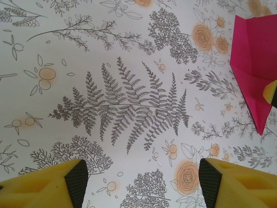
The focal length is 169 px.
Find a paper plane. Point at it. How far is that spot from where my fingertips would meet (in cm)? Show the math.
Where the fingertips would meet: pixel (143, 166), depth ≈ 9.4 cm
Paper plane: pixel (255, 60), depth ≈ 28.6 cm
Forward = object depth - fingertip depth = 28.6 - 9.4 = 19.2 cm
Right of the fingertips ≈ 19.7 cm
Down from the fingertips ≈ -10.9 cm
Total distance = √(forward² + right² + down²) = √(19.2² + 19.7² + (-10.9)²) = 29.6 cm
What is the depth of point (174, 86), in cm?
21.2
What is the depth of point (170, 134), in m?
0.203
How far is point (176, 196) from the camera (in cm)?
19.9
